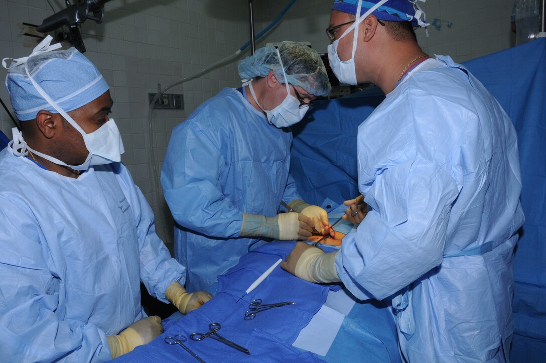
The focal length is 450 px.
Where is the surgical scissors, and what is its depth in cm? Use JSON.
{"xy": [217, 337], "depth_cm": 95.2}
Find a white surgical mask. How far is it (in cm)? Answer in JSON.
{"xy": [93, 141], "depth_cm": 104.0}
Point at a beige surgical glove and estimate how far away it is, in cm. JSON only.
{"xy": [277, 226], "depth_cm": 147.3}
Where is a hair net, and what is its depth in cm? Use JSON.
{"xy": [52, 80], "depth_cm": 97.5}
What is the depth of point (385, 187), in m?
0.907
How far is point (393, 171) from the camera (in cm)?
88.8
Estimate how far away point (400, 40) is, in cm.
105.1
